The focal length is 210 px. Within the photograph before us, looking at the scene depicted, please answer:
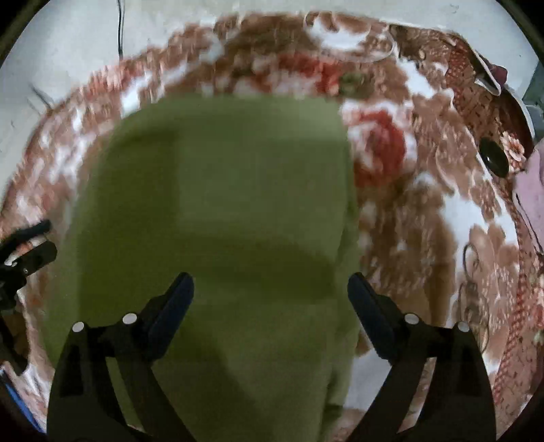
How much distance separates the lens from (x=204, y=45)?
0.344m

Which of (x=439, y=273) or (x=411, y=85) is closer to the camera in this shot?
(x=439, y=273)

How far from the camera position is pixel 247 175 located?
0.185 m

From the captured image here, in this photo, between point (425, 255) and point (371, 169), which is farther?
point (371, 169)

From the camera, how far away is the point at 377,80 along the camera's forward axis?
0.854 feet

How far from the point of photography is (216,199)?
177mm

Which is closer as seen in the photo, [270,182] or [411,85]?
[270,182]

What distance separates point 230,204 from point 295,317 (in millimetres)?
106

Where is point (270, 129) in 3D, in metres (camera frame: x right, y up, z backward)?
(-0.001, 0.093, -0.199)

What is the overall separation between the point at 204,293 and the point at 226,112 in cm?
18.2

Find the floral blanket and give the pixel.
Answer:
(390, 217)

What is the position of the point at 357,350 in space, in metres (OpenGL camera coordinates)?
(0.078, -0.116, -0.151)

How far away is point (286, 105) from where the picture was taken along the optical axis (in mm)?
207

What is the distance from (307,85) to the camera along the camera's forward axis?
284mm

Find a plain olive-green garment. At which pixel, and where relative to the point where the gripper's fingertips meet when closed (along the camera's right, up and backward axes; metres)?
(217,211), offset (-0.046, 0.044, -0.045)

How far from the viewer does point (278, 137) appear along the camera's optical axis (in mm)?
196

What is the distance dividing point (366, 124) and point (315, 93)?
96 mm

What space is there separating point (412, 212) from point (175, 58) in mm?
567

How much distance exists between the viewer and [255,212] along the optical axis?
17.5 cm
